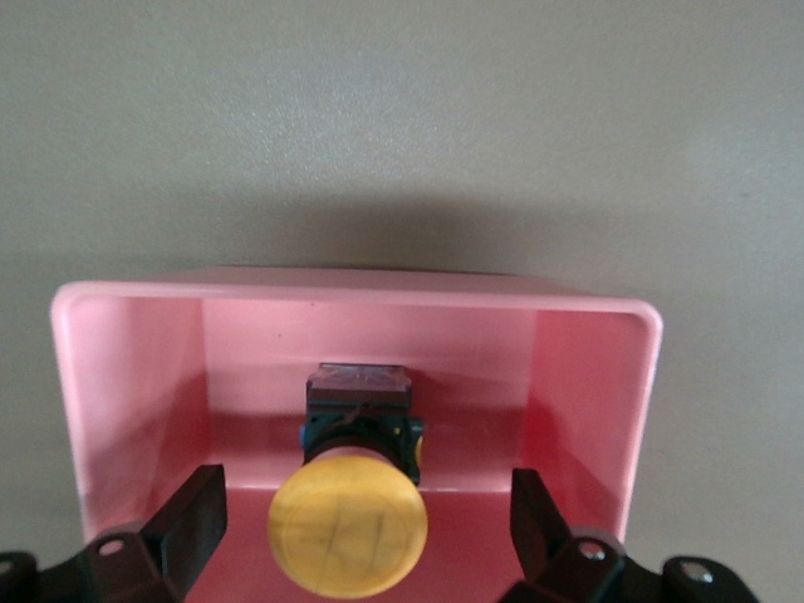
What's the straight-line gap from fingertip to the yellow cap at [348, 526]?

Distance is 2.0 inches.

